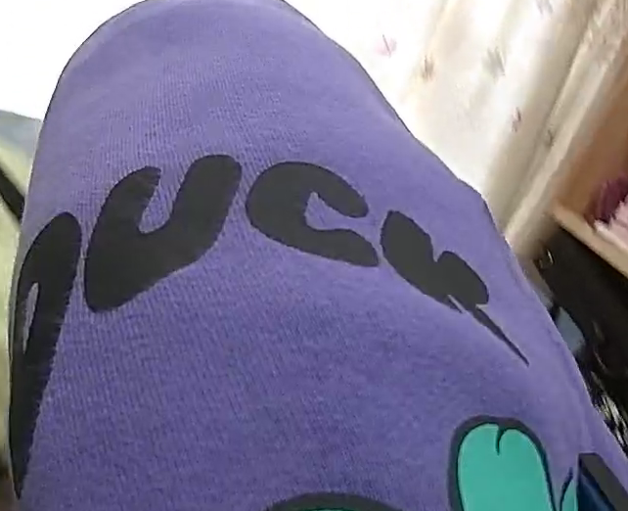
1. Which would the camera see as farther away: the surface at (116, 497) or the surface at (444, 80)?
surface at (444, 80)
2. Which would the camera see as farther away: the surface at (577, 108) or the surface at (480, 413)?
surface at (577, 108)
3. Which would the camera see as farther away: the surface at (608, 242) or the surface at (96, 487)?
surface at (608, 242)
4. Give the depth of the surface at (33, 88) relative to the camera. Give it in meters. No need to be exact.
1.3
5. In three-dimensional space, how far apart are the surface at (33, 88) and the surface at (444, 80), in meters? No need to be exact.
1.1
